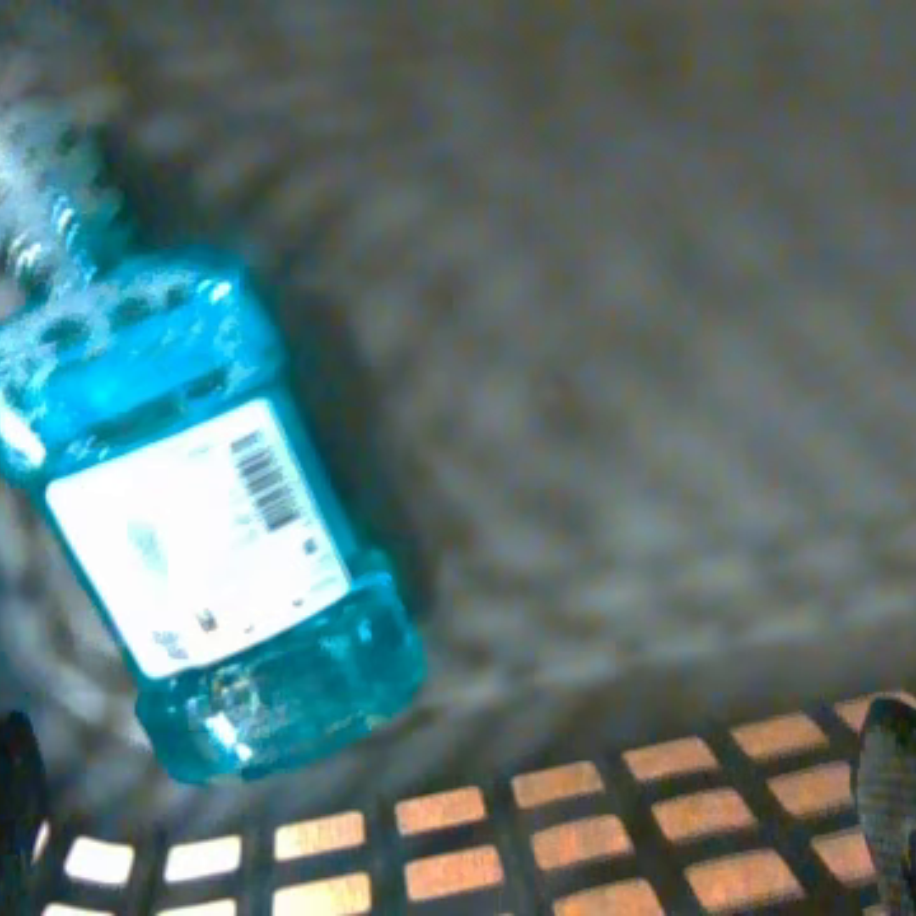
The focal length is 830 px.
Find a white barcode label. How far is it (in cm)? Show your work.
Position in the image: (189, 522)
Opposite edges: (95, 590), (308, 492)
Span in pixels = √((308 − 95)² + (590 − 492)²) = 234 px
Real span ≈ 5.8 cm
Distance = focal length × real span / span in pixels = 830 × 5.8 / 234 = 20.6 cm
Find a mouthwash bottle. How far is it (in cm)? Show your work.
Position in the image: (128, 385)
Opposite edges: (29, 493), (284, 370)
Span in pixels = √((284 − 29)² + (493 − 370)²) = 283 px
Real span ≈ 6.9 cm
Distance = focal length × real span / span in pixels = 830 × 6.9 / 283 = 20.2 cm
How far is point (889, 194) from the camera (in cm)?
24.2
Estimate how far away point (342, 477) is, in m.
0.242
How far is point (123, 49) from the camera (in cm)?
20.4
